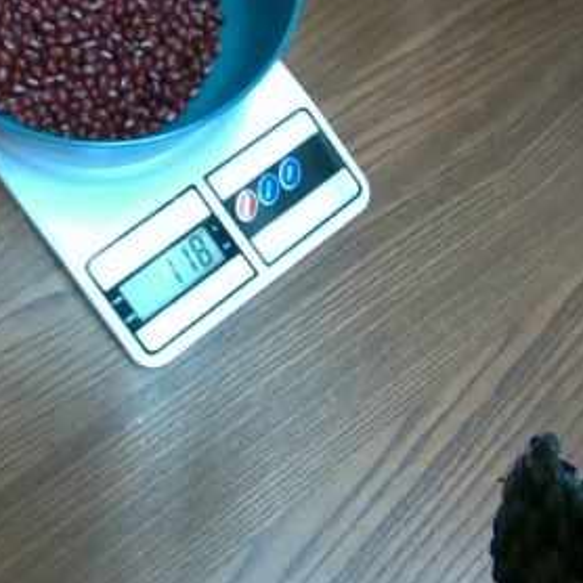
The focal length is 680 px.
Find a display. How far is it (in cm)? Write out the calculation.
Pixel: (191, 258)
Endpoints: (130, 305), (215, 241)
Apparent span = sqrt((215 - 130)**2 + (305 - 241)**2) = 106 px
True span ~ 5.2 cm
Depth = focal length * true span / apparent span = 680 * 5.2 / 106 = 33.4 cm
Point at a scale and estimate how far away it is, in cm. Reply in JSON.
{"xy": [177, 221], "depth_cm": 33.4}
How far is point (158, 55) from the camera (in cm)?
31.3
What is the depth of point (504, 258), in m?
0.375
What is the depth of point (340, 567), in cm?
33.2
